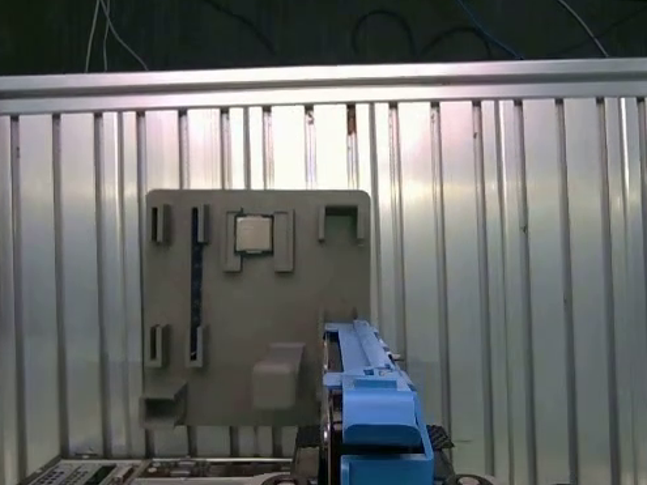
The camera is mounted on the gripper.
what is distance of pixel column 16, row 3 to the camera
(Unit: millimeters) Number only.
1365
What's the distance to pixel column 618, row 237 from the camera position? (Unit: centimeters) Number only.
48.7
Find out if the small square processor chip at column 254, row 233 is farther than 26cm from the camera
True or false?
true
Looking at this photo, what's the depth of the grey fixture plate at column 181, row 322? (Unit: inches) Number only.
18.8
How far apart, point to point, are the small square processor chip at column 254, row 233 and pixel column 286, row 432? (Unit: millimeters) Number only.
188
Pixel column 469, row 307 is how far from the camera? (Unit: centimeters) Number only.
48.6
